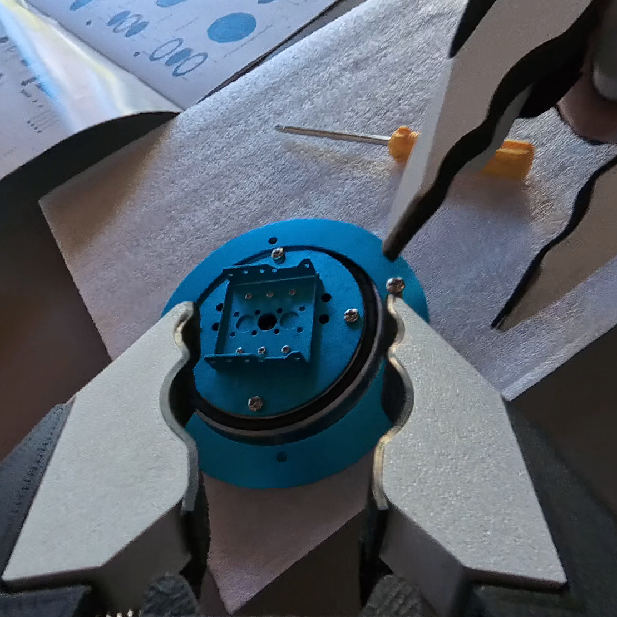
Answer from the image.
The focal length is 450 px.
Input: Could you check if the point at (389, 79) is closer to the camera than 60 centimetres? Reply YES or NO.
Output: YES.
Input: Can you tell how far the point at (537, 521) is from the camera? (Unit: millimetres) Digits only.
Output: 67
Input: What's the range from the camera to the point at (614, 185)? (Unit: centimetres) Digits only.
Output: 13.3
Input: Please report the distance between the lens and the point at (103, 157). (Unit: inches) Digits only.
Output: 12.2
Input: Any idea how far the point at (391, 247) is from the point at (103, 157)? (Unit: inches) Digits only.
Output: 9.4
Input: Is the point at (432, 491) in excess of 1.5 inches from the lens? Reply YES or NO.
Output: YES.
